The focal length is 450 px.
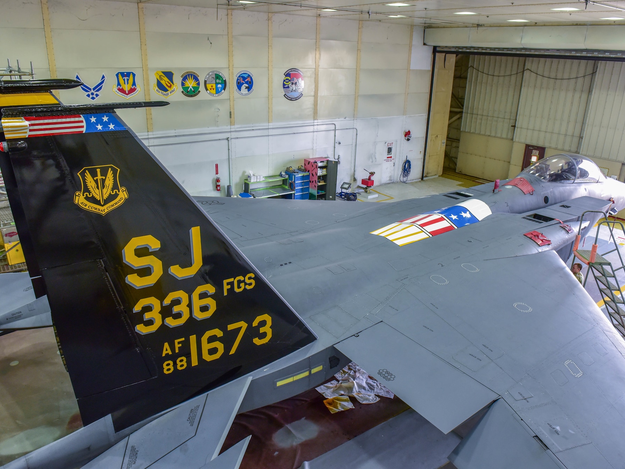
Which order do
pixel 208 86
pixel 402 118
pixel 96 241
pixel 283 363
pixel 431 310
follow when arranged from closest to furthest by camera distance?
pixel 96 241 < pixel 283 363 < pixel 431 310 < pixel 208 86 < pixel 402 118

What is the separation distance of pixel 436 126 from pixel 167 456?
19441mm

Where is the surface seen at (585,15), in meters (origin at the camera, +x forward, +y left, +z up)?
(10.58, -6.40, 5.14)

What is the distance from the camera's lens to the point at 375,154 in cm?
1867

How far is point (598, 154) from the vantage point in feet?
54.5

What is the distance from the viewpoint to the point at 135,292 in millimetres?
3611

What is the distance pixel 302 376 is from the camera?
214 inches

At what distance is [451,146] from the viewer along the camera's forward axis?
23.5m

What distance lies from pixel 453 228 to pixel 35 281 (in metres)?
7.00

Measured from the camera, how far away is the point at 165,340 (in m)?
3.95

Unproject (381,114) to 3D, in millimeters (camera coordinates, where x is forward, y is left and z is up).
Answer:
(18263, -2786, 4889)

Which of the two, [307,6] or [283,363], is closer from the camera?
[283,363]

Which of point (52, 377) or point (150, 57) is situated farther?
point (150, 57)

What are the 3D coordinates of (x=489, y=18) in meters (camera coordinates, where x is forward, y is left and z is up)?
(13.06, -5.13, 6.26)

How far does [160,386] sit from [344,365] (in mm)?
2573

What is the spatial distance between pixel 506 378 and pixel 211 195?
11.1 meters

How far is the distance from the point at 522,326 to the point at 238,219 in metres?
5.85

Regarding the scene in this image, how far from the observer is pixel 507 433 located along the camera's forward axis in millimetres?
4678

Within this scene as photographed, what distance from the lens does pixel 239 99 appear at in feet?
46.8

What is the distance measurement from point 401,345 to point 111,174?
4020mm

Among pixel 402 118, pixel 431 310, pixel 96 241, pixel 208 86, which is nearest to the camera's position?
pixel 96 241

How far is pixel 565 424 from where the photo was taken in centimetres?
474

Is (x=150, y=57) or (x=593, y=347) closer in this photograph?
(x=593, y=347)
